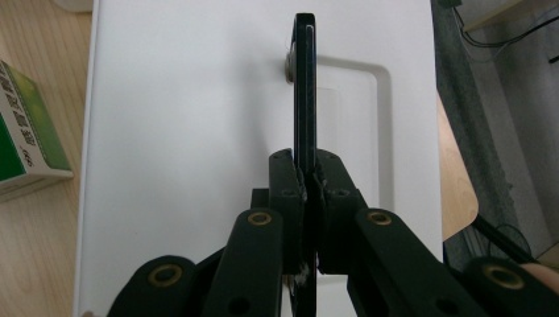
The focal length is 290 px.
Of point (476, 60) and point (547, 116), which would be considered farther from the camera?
point (547, 116)

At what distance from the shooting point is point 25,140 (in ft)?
0.59

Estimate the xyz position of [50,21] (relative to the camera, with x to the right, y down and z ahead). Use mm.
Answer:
(-195, -116, 243)

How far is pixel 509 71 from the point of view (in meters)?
1.38

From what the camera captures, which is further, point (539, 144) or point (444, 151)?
point (539, 144)

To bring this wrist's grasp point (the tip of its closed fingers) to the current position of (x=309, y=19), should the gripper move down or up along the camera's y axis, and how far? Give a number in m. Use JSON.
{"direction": "up", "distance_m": 0.054}

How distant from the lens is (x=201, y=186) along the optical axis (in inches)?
6.58

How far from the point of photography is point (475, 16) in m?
1.33

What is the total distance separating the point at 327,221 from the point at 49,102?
26.8 cm

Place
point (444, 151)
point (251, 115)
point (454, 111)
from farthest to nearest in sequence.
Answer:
point (454, 111)
point (444, 151)
point (251, 115)

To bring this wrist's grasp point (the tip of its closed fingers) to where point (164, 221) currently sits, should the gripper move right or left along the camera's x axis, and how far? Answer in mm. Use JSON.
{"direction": "left", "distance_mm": 74}

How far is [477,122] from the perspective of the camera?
1.28 metres

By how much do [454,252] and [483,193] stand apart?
1.033ft

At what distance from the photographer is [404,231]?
67 millimetres

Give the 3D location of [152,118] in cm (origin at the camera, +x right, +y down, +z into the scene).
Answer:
(-7.2, -2.3, 16.2)

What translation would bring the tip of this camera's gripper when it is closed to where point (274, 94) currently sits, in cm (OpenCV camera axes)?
(-1.1, -4.7, 6.8)

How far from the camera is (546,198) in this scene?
1.40 m

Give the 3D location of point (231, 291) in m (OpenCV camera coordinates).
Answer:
(-0.008, 0.024, 0.051)

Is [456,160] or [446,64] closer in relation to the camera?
[456,160]

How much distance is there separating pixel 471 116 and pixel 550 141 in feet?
1.80

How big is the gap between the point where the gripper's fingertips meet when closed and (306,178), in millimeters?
17

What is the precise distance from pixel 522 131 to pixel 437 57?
0.61m

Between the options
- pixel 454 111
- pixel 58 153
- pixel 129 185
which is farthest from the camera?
pixel 454 111

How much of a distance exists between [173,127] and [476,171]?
4.741 feet

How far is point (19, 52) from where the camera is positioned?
234 mm

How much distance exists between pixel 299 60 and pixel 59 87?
242mm

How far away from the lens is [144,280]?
55 millimetres
